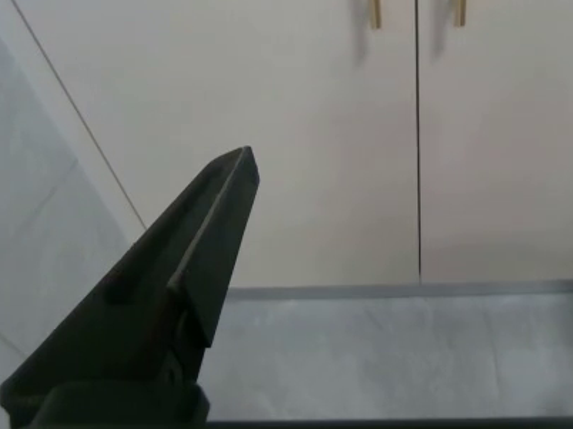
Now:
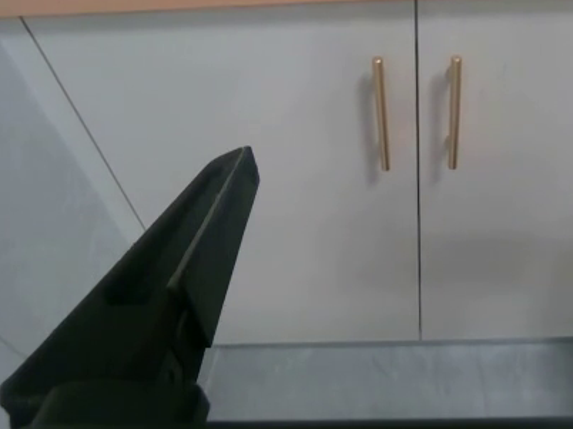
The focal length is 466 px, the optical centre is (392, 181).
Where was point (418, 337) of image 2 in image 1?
[417, 279]
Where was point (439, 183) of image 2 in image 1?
[443, 55]
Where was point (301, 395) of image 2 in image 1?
[284, 349]
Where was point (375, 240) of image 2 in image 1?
[366, 141]
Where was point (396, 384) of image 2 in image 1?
[393, 337]
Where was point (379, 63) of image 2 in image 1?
out of view
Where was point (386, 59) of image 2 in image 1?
out of view
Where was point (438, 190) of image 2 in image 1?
[441, 68]
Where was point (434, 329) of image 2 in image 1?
[435, 269]
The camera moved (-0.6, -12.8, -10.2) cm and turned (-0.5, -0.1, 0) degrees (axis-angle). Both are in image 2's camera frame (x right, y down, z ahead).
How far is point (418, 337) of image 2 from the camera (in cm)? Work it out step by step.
Same point in image 1: (417, 279)
Lens distortion: small
With the camera's turn undone = (417, 279) rotated by (0.5, 0.1, 0) degrees = (418, 275)
Shift in y = 275 - 337 = -62 px
Pixels from centre = 275 - 181 = 94 px
Depth = (focal length × move down - pixels from centre × move ahead) / shift = (466 × (-12.8) - 94 × (-10.2)) / (-62) = (-5964.8 - (-958.8)) / (-62) = -5006 / (-62) = 80.7 cm
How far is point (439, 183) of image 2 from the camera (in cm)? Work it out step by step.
Same point in image 1: (443, 55)
Lens distortion: small
With the camera's turn undone = (443, 55) rotated by (0.5, 0.1, 0) degrees = (444, 51)
Shift in y = 51 - 183 = -132 px
Pixels from centre = 51 - 181 = -130 px
Depth = (focal length × move down - pixels from centre × move ahead) / shift = (466 × (-12.8) - (-130) × (-10.2)) / (-132) = (-5964.8 - 1326) / (-132) = -7290.8 / (-132) = 55.2 cm
